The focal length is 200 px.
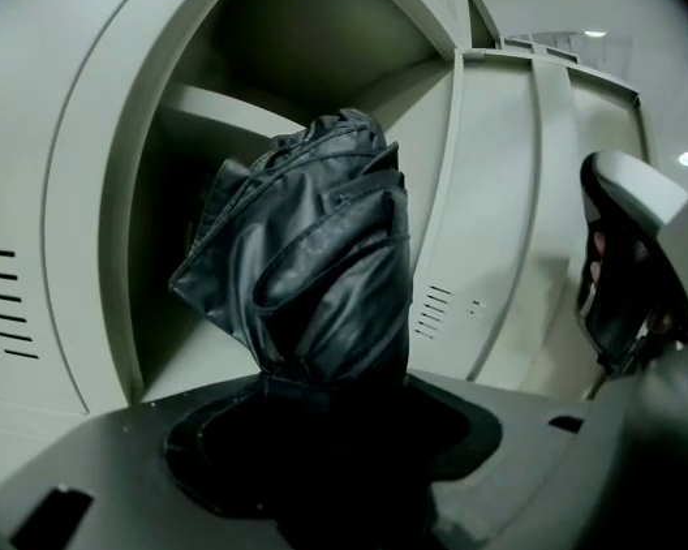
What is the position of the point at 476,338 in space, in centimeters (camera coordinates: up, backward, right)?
(-6.8, -18.9, 14.5)

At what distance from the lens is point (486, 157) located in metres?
0.174

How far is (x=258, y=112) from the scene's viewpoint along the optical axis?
0.372 feet

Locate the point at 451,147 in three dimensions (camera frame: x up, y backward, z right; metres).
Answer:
(0.142, -0.186, 0.122)

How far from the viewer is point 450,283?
20.5cm

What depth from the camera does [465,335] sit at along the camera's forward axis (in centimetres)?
19.5

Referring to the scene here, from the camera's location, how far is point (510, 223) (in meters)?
0.166

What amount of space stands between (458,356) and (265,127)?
0.952 feet

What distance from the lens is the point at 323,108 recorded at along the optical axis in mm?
416

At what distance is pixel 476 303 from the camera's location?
189mm

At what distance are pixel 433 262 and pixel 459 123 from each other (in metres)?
0.175

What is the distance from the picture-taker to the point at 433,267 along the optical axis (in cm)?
21.6

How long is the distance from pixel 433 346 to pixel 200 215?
456mm

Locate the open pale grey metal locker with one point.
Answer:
(108, 206)

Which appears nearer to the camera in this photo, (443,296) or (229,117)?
(229,117)

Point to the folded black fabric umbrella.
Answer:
(317, 256)

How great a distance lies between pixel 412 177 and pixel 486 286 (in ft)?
0.518

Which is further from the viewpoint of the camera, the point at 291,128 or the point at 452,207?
the point at 452,207

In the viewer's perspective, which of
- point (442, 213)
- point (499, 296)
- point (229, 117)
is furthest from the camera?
point (442, 213)
